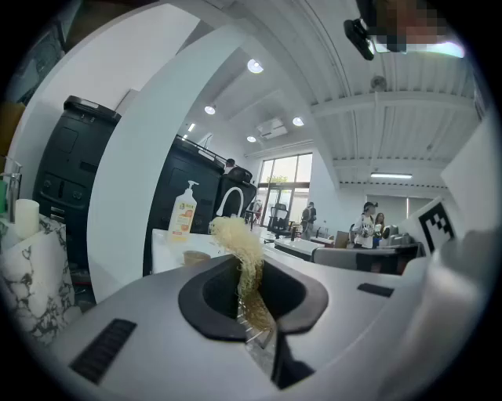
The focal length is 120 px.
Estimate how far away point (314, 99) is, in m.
1.51
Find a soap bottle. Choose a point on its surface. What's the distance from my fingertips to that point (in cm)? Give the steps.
Where the fingertips would meet: pixel (257, 252), depth ≈ 11.0 cm
Soap bottle: pixel (183, 211), depth ≈ 49.8 cm
Forward = object depth − fingertip depth = 49.8 − 11.0 = 38.8 cm
Right of the fingertips ≈ -30.8 cm
Down from the fingertips ≈ 0.7 cm
Straight-line distance = √(forward² + right² + down²) = √(38.8² + (-30.8)² + 0.7²) = 49.5 cm
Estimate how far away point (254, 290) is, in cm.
8.8
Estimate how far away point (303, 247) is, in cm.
105.0
